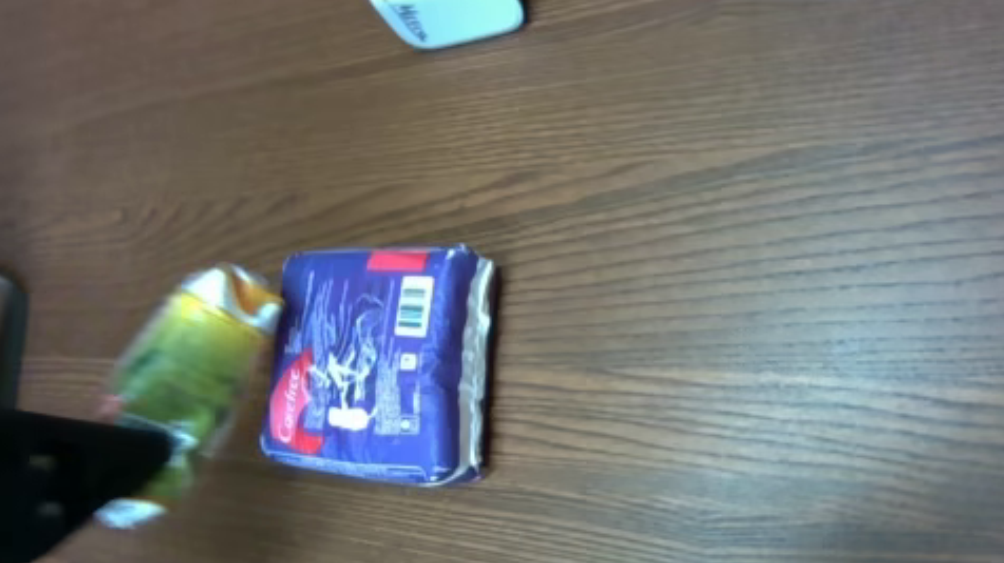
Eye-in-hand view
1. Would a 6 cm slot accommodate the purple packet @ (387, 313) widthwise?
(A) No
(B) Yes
A
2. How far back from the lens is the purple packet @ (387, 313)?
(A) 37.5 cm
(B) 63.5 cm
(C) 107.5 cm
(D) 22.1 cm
A
